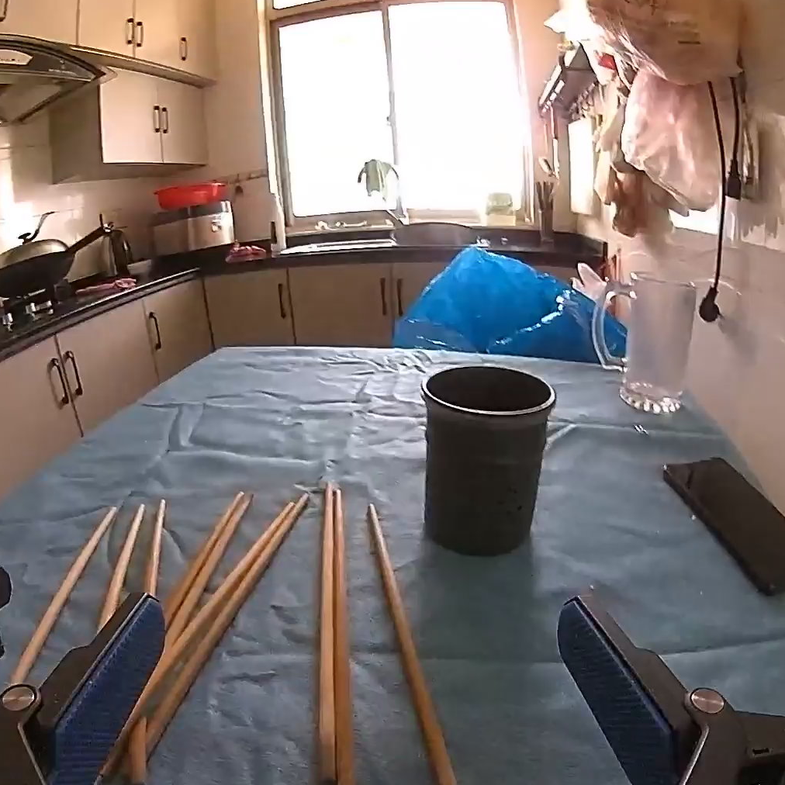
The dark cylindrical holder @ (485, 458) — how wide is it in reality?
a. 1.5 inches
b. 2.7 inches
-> b
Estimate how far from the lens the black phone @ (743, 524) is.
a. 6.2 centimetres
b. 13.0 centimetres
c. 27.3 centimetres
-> c
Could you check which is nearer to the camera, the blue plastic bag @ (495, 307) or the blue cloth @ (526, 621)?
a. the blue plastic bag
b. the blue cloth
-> b
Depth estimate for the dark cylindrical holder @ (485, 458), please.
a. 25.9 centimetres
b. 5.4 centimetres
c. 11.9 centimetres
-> a
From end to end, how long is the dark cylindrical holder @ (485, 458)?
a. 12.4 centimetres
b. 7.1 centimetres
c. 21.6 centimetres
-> a
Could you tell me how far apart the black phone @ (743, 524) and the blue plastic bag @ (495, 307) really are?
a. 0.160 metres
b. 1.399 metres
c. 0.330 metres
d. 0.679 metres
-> d
